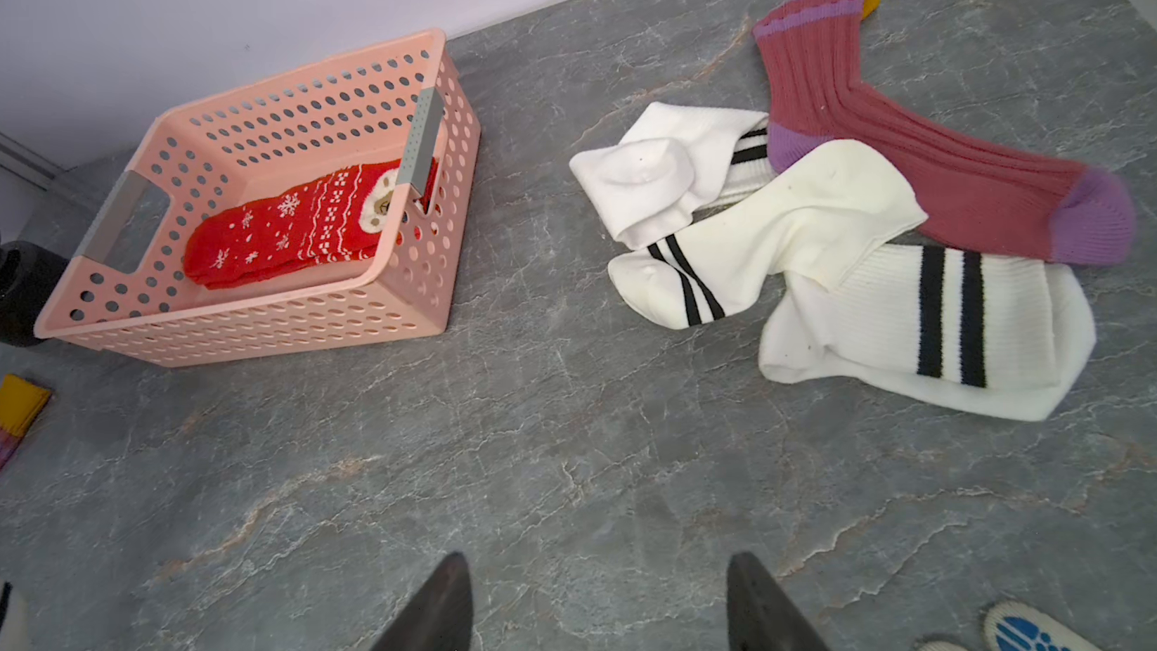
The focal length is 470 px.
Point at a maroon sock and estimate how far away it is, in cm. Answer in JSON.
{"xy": [940, 173], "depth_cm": 27.5}
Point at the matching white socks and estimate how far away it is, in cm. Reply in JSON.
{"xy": [829, 271], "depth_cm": 25.8}
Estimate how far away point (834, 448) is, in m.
0.237
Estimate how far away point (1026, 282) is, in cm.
23.5
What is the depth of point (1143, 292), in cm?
23.0
